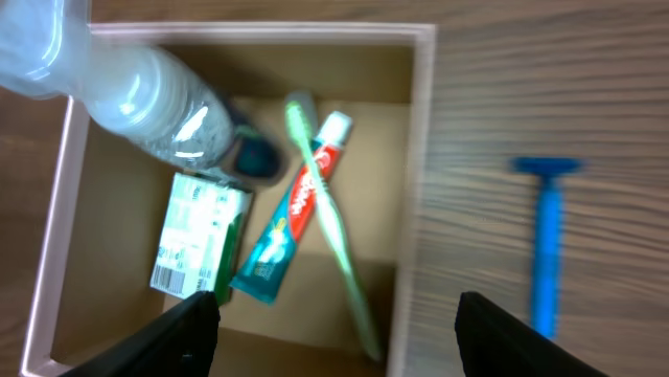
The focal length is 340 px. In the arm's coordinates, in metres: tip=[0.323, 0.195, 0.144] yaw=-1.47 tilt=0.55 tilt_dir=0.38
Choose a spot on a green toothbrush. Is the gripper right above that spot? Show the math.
Green toothbrush: at (298, 125)
Where the gripper would land: (367, 256)
Gap right in the picture ≈ -0.045 m
Gap up in the picture ≈ 0.090 m
Picture right, in the arm's axes = (cos(yaw), sin(yaw)) = (cos(-1.47), sin(-1.47)) = (0.101, -0.995)
Picture up, in the arm's axes = (-sin(yaw), cos(yaw)) = (0.995, 0.101)
Move = gap right · picture right + gap up · picture up = -0.045 · (0.101, -0.995) + 0.090 · (0.995, 0.101) = (0.085, 0.054) m
Goal = tip + move = (0.323, 0.195) + (0.085, 0.054) = (0.408, 0.249) m
Distance to move = √(0.085² + 0.054²) = 0.101 m
Lined up (within 0.02 m)? 0.101 ≥ 0.02, so no
